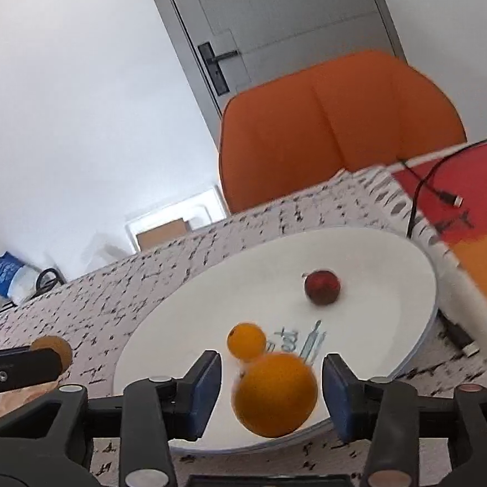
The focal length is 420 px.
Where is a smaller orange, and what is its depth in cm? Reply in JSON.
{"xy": [246, 340], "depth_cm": 25.7}
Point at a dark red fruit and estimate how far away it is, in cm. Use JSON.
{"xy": [320, 285], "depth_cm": 28.3}
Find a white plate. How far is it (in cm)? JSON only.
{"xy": [382, 315], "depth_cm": 24.2}
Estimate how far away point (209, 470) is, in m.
0.199
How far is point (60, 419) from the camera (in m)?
0.072
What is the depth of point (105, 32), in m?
1.493
